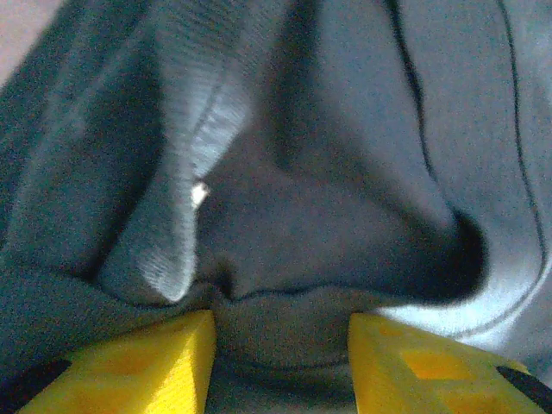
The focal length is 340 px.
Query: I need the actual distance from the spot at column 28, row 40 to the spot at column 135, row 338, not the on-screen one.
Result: ~72 millimeters.
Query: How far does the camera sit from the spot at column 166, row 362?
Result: ~64 millimeters.
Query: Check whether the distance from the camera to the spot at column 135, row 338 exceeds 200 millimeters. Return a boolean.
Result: False
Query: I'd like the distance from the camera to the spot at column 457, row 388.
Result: ~57 millimeters.
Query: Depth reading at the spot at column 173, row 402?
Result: ~63 millimeters.
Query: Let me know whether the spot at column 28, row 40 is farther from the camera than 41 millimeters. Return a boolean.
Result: True
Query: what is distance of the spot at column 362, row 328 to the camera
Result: ~80 millimeters.
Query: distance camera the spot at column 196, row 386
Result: ~78 millimeters.
